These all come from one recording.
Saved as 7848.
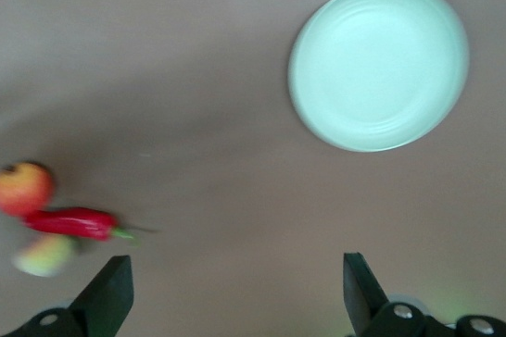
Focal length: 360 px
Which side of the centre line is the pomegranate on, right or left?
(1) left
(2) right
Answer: 1
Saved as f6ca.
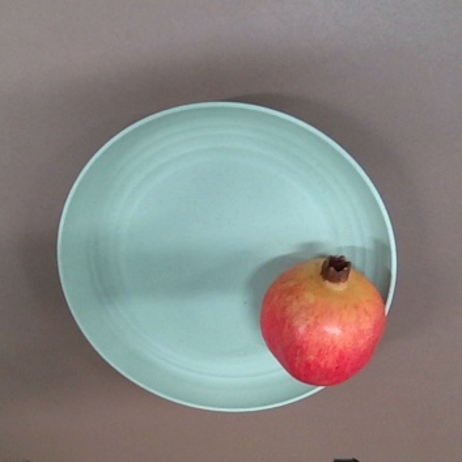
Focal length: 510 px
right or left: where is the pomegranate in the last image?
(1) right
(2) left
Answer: 1
